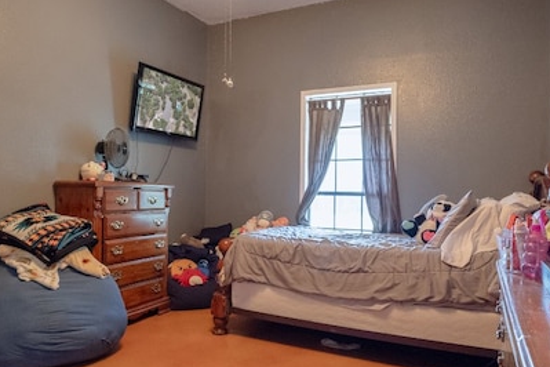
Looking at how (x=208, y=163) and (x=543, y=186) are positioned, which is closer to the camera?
(x=543, y=186)

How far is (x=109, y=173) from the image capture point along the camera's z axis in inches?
130

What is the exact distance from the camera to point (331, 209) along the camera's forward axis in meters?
4.33

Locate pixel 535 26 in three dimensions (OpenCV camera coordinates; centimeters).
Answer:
(215, -129, 349)

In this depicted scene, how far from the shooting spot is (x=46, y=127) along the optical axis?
296cm

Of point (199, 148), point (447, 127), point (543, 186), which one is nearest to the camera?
point (543, 186)

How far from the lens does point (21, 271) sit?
7.75 ft

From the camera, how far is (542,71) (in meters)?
3.47

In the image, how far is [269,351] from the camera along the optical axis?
2.74 metres

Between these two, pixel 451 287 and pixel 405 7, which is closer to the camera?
pixel 451 287

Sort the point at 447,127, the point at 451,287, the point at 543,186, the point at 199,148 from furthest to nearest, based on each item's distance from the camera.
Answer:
1. the point at 199,148
2. the point at 447,127
3. the point at 543,186
4. the point at 451,287

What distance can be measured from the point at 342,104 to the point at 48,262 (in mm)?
3000

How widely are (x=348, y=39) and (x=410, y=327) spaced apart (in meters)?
2.86

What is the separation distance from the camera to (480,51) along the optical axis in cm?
366

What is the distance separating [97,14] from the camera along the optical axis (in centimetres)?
339

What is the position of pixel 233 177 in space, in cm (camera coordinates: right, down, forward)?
(-48, -7, 465)

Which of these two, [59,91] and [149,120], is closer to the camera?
[59,91]

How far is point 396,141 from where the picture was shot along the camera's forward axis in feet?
12.9

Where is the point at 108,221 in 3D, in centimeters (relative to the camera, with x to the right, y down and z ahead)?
(-124, 28, 298)

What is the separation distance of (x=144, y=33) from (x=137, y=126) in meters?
0.92

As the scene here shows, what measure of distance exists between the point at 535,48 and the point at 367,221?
205 cm

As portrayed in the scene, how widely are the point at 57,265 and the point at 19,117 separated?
1.10m

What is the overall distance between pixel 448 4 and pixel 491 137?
4.12 feet
